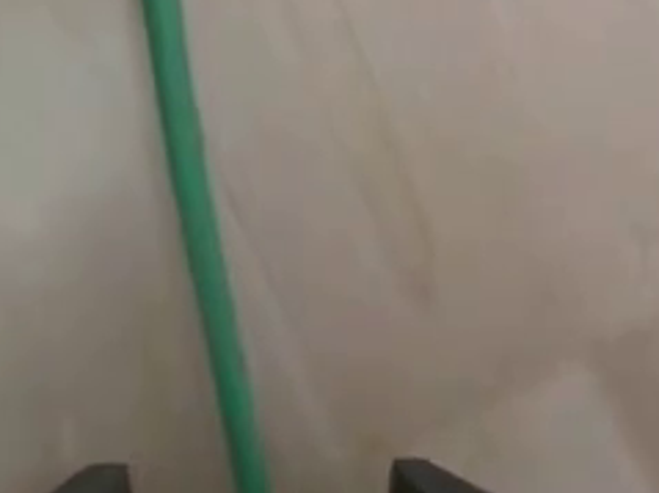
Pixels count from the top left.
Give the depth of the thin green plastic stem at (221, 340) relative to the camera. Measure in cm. 9.3 cm
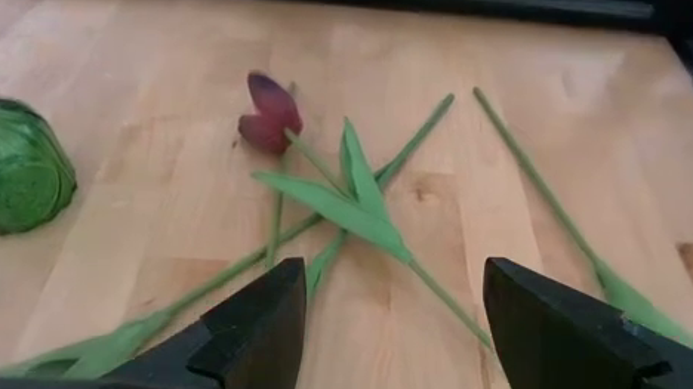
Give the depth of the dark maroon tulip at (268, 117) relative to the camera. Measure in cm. 30.9 cm
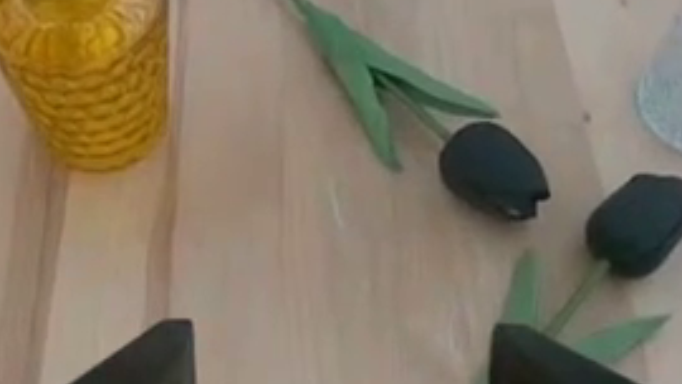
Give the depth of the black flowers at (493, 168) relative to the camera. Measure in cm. 33.0 cm
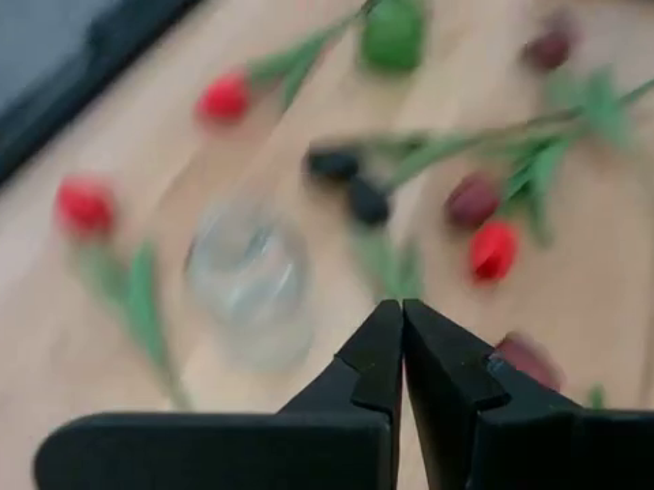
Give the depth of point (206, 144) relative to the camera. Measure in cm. 38.6 cm
